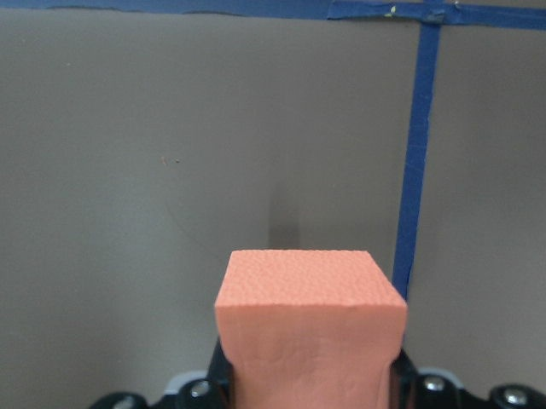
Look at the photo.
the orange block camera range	12 cm
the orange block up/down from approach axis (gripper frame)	3 cm up
